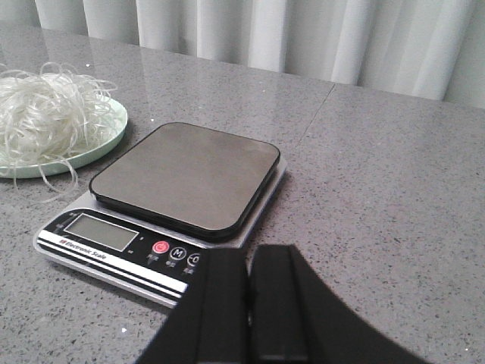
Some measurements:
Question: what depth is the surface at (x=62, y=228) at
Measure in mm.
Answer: Its depth is about 291mm.

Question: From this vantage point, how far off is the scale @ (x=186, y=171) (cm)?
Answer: 33.8cm.

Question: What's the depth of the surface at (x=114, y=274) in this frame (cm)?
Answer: It's about 26.0cm away.

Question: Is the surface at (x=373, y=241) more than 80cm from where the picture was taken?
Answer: no

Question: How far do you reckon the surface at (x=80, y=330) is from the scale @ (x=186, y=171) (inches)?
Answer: Best guess: 5.9in.

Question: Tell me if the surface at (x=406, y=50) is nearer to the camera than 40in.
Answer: yes

